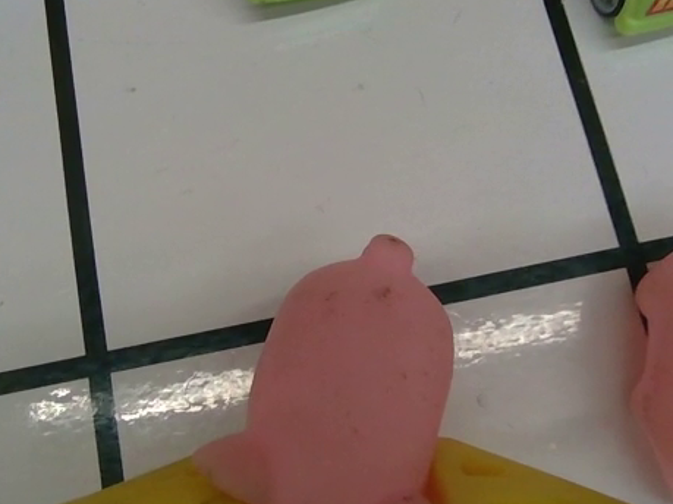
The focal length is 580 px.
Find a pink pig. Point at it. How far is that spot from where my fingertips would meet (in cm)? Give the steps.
Where the fingertips would meet: pixel (341, 467), depth ≈ 9.4 cm
Pink pig: pixel (330, 459), depth ≈ 7.4 cm
Forward = object depth − fingertip depth = 7.4 − 9.4 = -2.0 cm
Right of the fingertips ≈ -0.2 cm
Down from the fingertips ≈ -0.8 cm
Total distance = √(forward² + right² + down²) = √((-2.0)² + (-0.2)² + (-0.8)²) = 2.2 cm
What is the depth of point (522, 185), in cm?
11.0
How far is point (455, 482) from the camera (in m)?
0.075
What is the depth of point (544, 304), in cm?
10.6
